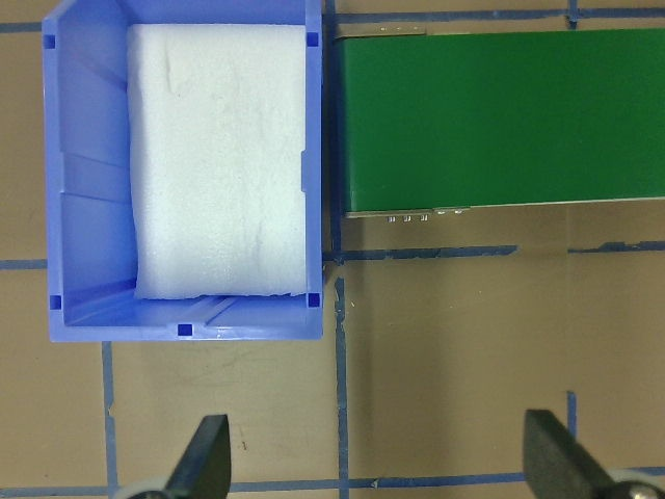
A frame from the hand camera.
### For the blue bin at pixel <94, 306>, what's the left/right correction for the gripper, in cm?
21.1 to the left

